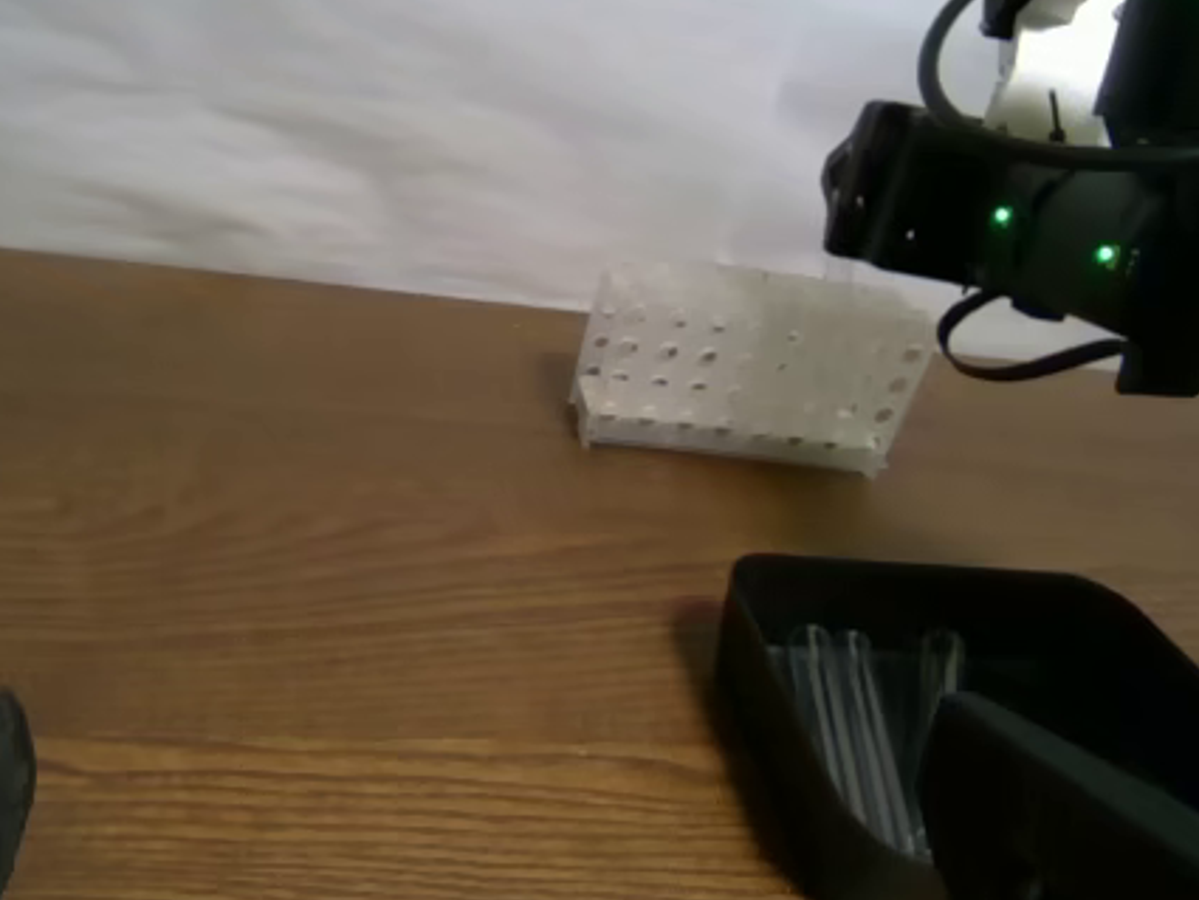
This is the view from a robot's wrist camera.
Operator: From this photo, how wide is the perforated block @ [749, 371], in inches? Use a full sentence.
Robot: A gripper closing on the perforated block @ [749, 371] needs an opening of about 4.1 in.
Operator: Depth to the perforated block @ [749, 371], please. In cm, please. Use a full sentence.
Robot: The perforated block @ [749, 371] has a depth from the camera of 49.2 cm.
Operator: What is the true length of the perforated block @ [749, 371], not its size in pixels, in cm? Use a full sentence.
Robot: Measured along its longest side, the perforated block @ [749, 371] is about 18.9 cm.
